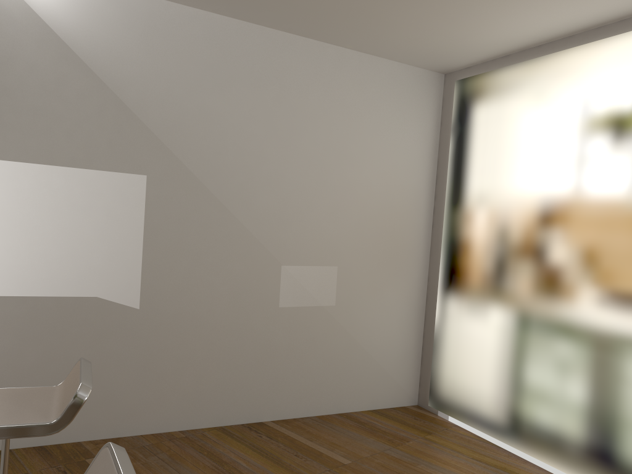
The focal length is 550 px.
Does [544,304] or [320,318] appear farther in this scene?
[320,318]

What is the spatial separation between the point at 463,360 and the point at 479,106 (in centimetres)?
191

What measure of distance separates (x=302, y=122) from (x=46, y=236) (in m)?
1.83

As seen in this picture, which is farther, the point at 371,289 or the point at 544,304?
the point at 371,289

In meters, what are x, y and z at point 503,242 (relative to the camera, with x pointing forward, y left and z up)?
(3.84, -1.31, -0.04)

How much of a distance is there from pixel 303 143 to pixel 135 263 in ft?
4.70

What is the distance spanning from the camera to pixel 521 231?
12.2 feet

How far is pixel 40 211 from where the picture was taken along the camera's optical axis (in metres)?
3.15

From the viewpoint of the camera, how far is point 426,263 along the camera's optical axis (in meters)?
4.53

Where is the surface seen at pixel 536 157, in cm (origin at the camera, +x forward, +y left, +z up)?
(364, -146, 53)

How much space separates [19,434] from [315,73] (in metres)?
3.03

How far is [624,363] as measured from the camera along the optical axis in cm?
303

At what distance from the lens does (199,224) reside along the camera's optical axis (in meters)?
3.60

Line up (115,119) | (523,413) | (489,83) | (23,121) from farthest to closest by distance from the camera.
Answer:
(489,83) > (523,413) > (115,119) > (23,121)

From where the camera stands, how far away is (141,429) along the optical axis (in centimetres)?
349

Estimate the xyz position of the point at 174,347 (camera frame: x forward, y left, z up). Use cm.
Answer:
(357, 92, -72)

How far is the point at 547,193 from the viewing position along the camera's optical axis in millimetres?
3539

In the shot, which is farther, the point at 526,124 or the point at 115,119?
the point at 526,124

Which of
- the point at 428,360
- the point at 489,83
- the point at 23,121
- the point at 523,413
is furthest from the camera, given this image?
the point at 428,360

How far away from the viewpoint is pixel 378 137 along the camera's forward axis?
424cm

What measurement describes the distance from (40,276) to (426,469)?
8.40 feet

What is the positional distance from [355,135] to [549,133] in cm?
135

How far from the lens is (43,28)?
3.11m
